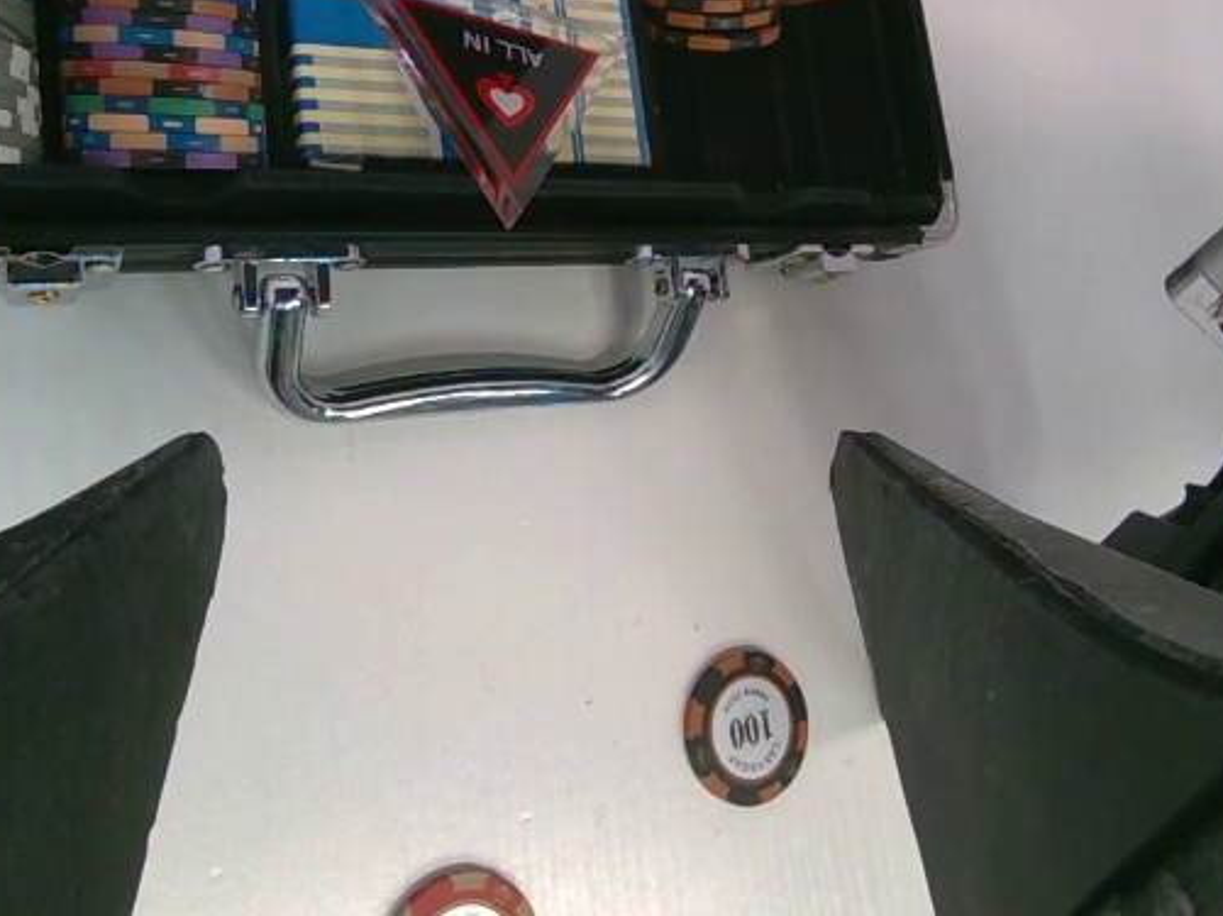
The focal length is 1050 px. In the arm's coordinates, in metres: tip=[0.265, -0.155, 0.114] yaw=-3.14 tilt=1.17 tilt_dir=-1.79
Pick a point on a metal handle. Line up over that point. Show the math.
Metal handle: at (286, 299)
Going straight down, the gripper lands at: (316, 508)
Gap right in the picture ≈ -0.017 m
Gap up in the picture ≈ 0.040 m
Picture right, in the arm's axes = (cos(yaw), sin(yaw)) = (cos(-3.14), sin(-3.14)) = (-1.000, -0.002)
Picture up, in the arm's axes = (-sin(yaw), cos(yaw)) = (0.002, -1.000)
Move = gap right × picture right + gap up × picture up = -0.017 × (-1.000, -0.002) + 0.040 × (0.002, -1.000) = (0.017, -0.040) m
Goal = tip + move = (0.265, -0.155) + (0.017, -0.040) = (0.282, -0.195) m
Distance to move = √(0.017² + (-0.040)²) = 0.043 m
Already lined up (within 0.02 m)? 0.043 ≥ 0.02, so no
